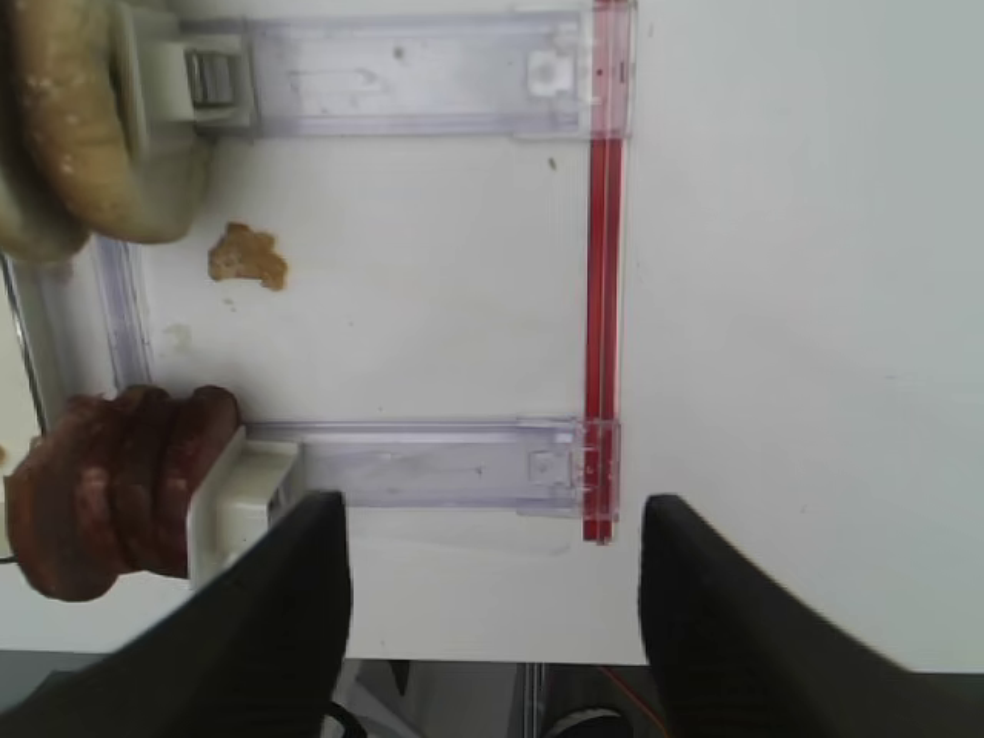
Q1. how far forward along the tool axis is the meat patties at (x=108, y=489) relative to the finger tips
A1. 0.089m.

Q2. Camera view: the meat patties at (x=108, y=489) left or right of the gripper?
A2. Left.

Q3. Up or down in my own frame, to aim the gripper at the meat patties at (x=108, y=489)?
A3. Down.

